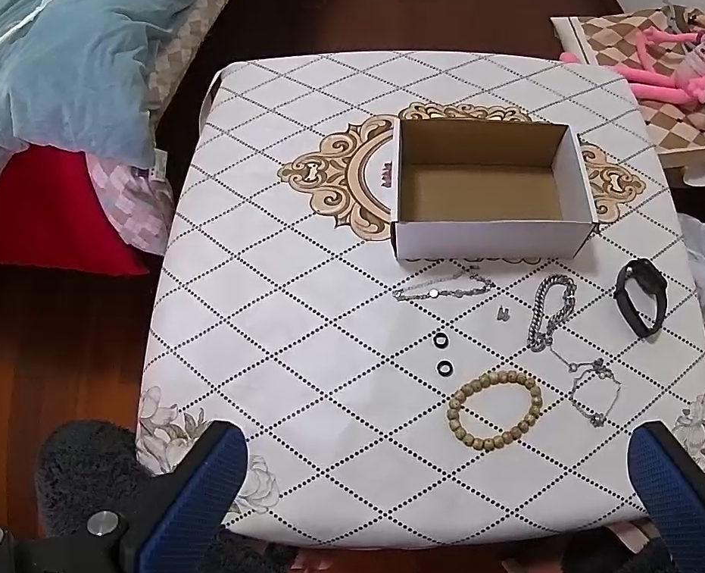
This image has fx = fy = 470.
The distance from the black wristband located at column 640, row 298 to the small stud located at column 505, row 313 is 5.8in.
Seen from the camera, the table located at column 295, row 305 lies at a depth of 17.4in.
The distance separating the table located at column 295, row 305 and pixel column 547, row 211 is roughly 10.8in.
